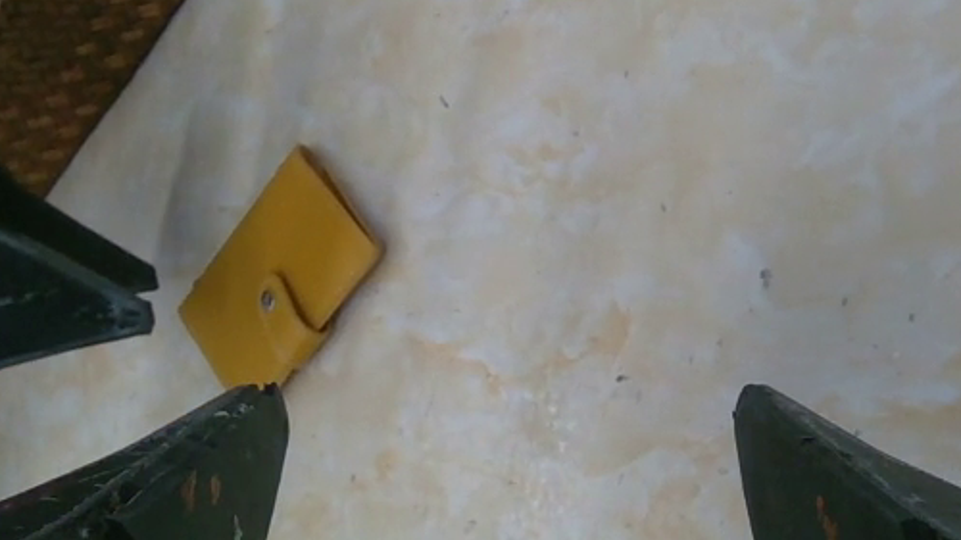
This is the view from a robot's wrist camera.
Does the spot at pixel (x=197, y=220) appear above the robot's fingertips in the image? yes
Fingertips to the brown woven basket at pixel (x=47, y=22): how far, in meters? around 0.404 m
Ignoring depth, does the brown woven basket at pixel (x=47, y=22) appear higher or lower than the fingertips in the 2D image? higher
